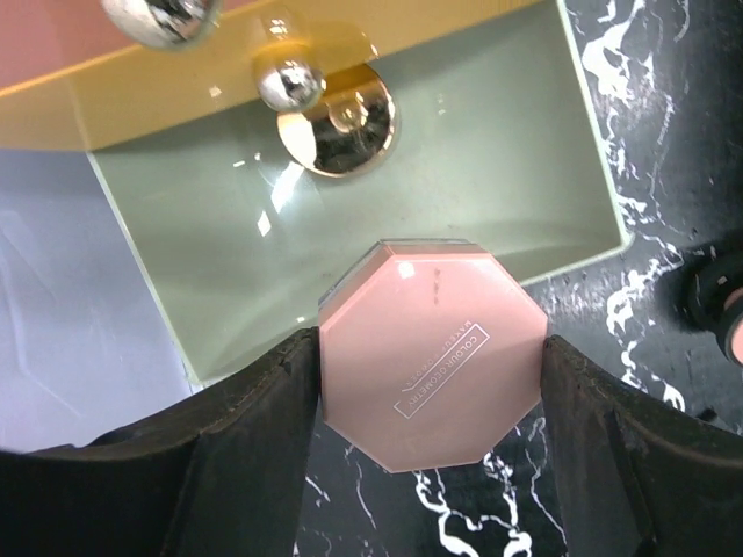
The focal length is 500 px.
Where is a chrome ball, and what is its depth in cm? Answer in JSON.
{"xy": [289, 81], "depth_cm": 16.0}
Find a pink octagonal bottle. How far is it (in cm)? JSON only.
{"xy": [432, 325], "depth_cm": 12.8}
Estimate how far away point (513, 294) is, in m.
0.13
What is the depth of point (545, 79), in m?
0.23
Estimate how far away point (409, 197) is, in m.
0.29
